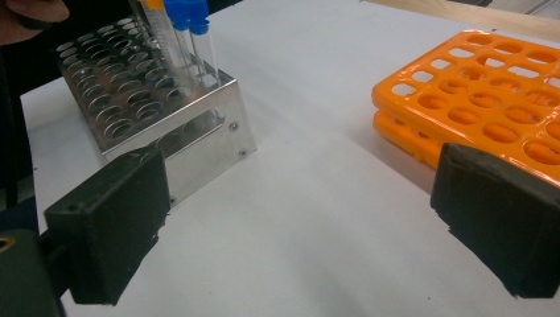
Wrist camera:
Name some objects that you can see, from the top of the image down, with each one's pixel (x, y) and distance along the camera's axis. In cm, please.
blue-capped test tube: [189, 20], 18.4 cm
metal test tube rack: [130, 98], 21.3 cm

